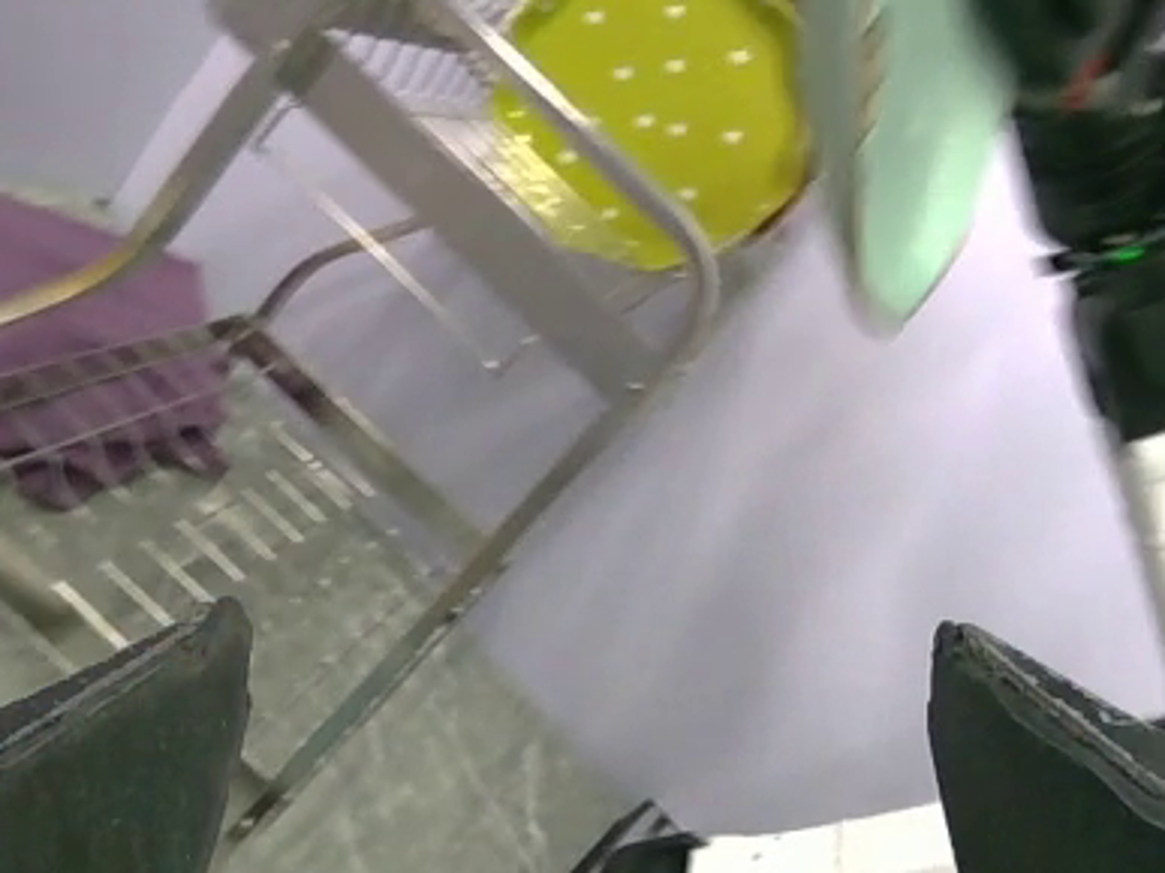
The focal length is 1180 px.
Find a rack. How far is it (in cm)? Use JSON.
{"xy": [299, 516], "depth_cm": 89.0}
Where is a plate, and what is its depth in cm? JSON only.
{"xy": [660, 28], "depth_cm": 70.8}
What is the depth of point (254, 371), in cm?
90.8
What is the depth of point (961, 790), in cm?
13.2
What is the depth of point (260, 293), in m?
0.993
